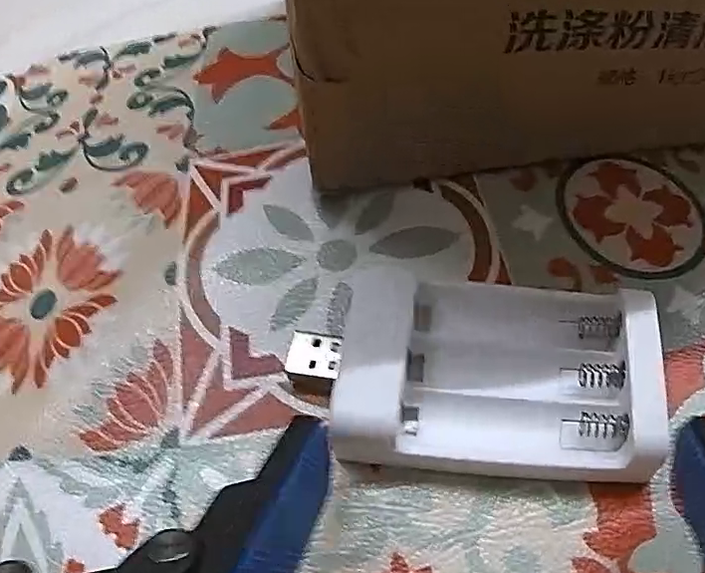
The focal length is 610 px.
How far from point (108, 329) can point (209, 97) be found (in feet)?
0.329

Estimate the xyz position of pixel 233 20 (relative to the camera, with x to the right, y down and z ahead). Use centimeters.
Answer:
(-5.8, -11.7, 25.4)

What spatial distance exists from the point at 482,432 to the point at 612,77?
0.343ft

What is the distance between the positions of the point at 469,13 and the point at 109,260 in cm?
12.3

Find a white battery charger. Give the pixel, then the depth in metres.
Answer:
(500, 385), 0.133 metres

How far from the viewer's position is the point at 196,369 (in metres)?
0.152

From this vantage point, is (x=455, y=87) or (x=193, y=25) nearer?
(x=455, y=87)

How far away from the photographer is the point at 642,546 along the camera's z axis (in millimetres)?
115

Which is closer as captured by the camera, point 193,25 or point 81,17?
point 193,25

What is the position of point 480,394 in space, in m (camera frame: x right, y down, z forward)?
(0.028, 0.024, 0.133)

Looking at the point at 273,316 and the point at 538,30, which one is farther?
the point at 273,316

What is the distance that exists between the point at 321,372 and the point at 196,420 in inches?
1.31

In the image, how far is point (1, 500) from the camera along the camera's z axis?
0.133 m

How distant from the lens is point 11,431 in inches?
5.68

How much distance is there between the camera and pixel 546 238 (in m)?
0.168

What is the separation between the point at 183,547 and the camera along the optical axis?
0.253 feet

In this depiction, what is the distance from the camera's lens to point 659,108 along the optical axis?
167 millimetres

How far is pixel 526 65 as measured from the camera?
5.80 inches
